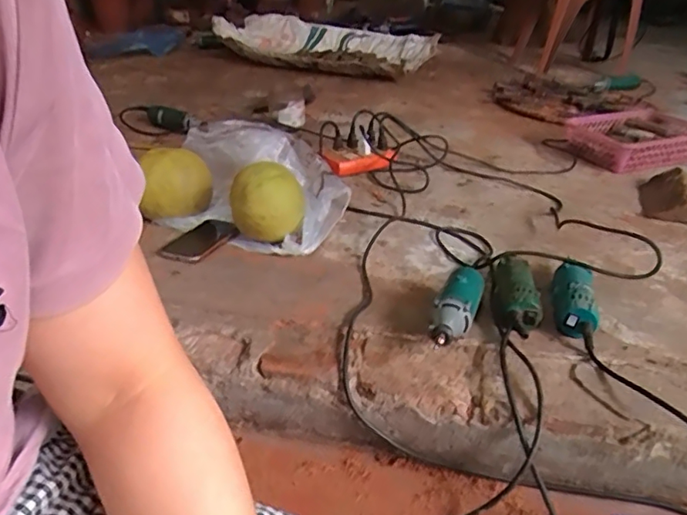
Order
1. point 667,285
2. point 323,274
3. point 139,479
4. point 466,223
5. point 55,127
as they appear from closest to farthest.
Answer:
1. point 55,127
2. point 139,479
3. point 323,274
4. point 667,285
5. point 466,223

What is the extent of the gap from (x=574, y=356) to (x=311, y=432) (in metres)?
0.333

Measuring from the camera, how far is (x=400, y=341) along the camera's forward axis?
0.687 m

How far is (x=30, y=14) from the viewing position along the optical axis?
0.644 ft

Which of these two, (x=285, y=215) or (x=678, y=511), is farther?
(x=285, y=215)

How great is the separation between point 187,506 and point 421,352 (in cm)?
43.5

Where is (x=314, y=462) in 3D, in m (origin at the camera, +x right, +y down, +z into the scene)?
(-0.033, 0.233, 0.625)

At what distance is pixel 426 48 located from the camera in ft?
6.884

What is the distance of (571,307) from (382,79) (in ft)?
4.686

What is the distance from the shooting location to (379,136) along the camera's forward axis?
1.268 metres

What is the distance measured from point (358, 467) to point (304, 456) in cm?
6.4

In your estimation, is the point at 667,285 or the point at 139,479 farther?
the point at 667,285

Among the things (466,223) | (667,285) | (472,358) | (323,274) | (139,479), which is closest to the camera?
(139,479)

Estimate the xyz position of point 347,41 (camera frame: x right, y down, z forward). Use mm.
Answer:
(16, -877, 2228)

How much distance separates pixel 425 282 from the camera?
0.862 meters

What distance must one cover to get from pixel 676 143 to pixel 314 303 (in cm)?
130.9

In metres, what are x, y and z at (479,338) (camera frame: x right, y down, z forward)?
(0.177, 0.105, 0.711)

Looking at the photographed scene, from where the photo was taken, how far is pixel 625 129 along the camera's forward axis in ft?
5.390

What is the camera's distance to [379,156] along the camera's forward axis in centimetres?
123.6

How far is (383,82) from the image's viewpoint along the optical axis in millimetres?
1966

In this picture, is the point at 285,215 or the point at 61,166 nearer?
the point at 61,166

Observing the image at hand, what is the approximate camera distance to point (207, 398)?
325mm

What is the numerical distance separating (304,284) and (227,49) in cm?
165.2
